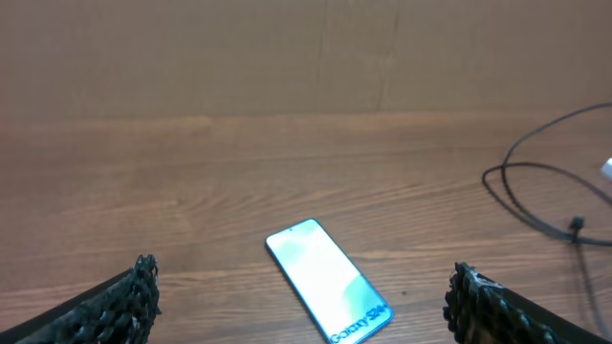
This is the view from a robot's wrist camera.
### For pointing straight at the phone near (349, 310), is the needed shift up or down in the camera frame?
Down

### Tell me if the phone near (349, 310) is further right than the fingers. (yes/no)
Yes

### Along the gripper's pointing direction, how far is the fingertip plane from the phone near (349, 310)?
About 154 mm

